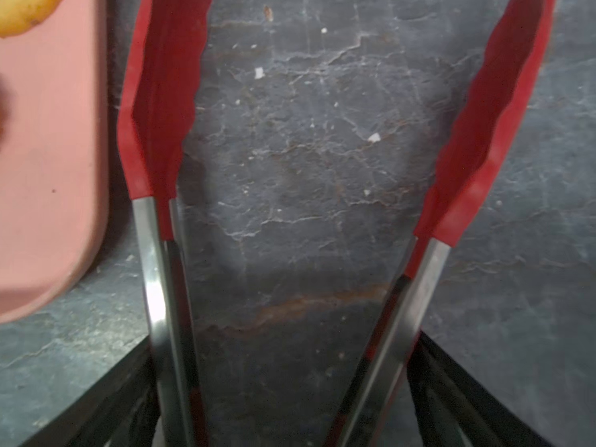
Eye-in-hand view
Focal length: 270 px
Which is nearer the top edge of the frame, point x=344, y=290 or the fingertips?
point x=344, y=290
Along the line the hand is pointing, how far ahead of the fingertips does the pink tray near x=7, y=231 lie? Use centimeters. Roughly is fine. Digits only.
2
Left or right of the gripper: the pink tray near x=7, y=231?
left
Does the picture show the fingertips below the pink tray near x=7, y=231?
yes
